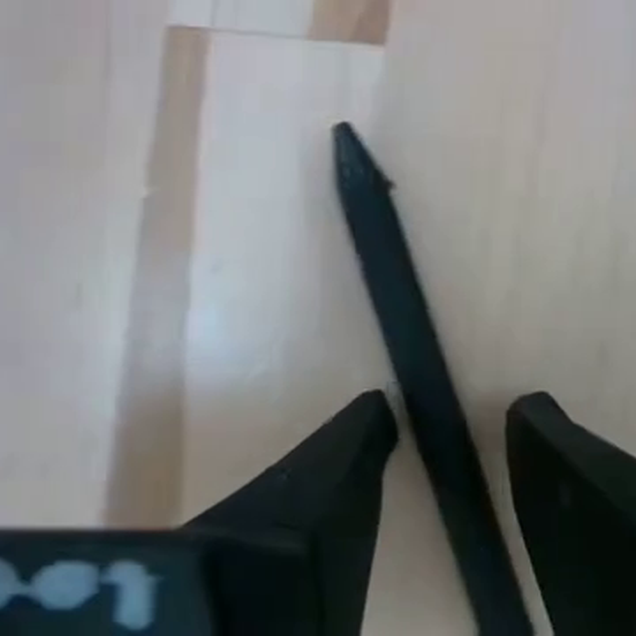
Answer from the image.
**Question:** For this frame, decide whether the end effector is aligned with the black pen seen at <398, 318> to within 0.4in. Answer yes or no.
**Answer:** no

